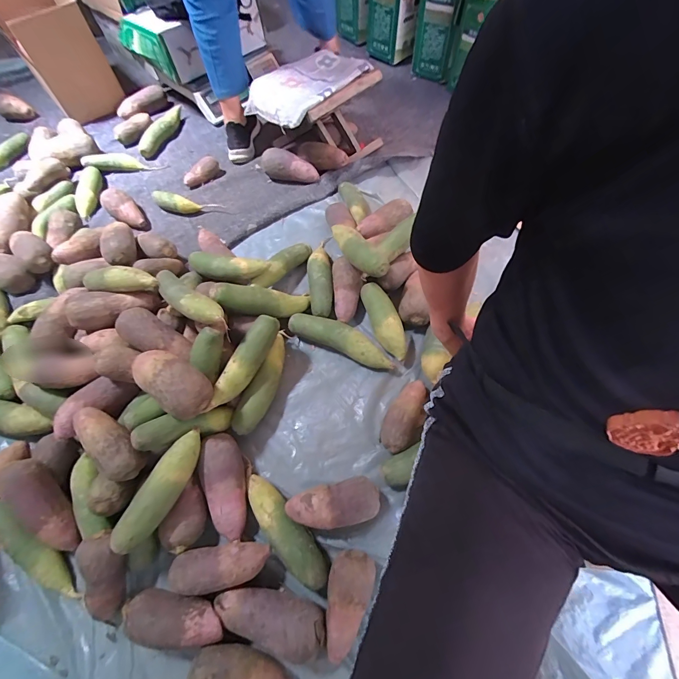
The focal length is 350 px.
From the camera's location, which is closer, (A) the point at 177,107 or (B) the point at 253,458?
(B) the point at 253,458

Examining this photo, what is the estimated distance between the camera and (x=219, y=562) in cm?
53.8

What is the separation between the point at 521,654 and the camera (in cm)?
28.1

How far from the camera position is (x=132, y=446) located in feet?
1.88

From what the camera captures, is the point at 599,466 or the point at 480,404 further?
the point at 480,404

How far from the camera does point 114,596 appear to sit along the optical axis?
1.828 ft

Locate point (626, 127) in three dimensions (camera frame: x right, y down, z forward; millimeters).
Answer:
(115, -85, 139)

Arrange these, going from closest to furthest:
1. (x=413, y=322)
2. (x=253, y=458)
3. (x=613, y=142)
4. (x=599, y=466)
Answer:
1. (x=613, y=142)
2. (x=599, y=466)
3. (x=253, y=458)
4. (x=413, y=322)

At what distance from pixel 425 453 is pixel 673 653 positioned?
540mm

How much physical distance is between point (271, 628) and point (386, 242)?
727 mm

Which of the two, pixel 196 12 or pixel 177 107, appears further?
pixel 177 107

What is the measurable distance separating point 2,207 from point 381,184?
102.9 centimetres

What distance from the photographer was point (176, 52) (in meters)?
1.05

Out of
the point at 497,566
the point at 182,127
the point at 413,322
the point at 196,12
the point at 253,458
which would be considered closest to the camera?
the point at 497,566

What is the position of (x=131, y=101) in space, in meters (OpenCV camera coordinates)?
(-0.720, -0.826, 1.204)

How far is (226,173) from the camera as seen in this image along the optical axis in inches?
41.97

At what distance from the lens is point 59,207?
97.2cm

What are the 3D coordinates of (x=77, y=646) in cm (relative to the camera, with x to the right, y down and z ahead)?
(-43.1, 50.4, 57.2)

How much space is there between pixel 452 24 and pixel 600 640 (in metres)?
1.57

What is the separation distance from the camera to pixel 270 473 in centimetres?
67.0

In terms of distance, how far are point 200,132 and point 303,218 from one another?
56.0 cm

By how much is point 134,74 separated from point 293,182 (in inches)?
41.69

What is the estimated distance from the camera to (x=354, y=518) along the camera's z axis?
1.882 feet
